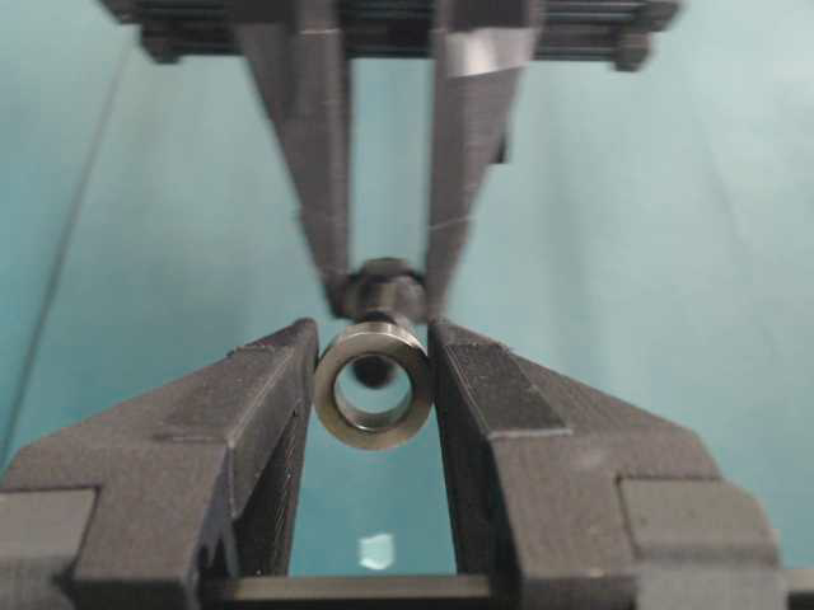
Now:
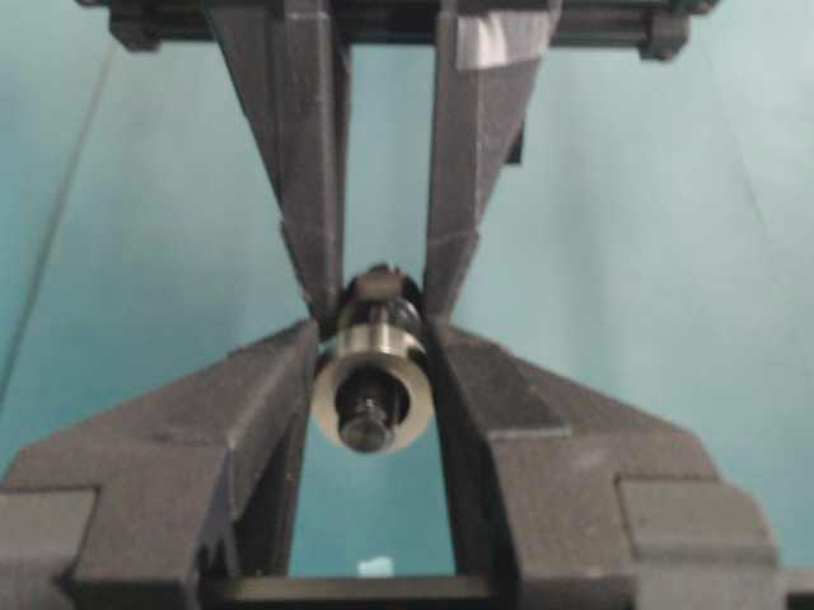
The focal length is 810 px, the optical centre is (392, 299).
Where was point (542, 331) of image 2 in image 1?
[530, 326]
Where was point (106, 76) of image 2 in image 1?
[116, 87]
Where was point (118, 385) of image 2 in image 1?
[133, 378]
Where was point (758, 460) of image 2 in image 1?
[731, 445]
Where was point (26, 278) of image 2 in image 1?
[44, 278]
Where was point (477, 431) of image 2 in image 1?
on the gripper
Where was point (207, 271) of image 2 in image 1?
[216, 271]
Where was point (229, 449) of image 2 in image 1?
on the gripper
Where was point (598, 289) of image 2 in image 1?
[583, 287]
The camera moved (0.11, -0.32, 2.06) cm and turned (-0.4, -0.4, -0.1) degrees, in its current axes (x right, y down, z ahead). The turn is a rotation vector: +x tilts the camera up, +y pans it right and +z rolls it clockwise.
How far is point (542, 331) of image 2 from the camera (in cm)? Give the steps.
Same point in image 1: (530, 326)
Lens distortion: small
With the camera's turn undone = (530, 326) rotated by (0.4, 0.4, 0.1) degrees = (536, 321)
Parallax in y = 321 - 331 = -10 px
Pixels from centre = 321 - 299 = 22 px
Depth = (focal length * move down - pixels from centre * move ahead) / parallax = (810 * (-0.32) - 22 * 2.06) / (-10) = (-259.2 - 45.32) / (-10) = -304.52 / (-10) = 30.5 cm
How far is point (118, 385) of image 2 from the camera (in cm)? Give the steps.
Same point in image 1: (133, 378)
Lens distortion: small
With the camera's turn undone = (133, 378) rotated by (0.4, 0.4, 0.1) degrees = (139, 372)
Parallax in x = 139 - 118 = 21 px
Pixels from centre = 139 - 392 = -253 px
Depth = (focal length * move right - pixels from centre * move ahead) / parallax = (810 * 0.11 - (-253) * 2.06) / 21 = (89.1 - (-521.18)) / 21 = 610.28 / 21 = 29.1 cm
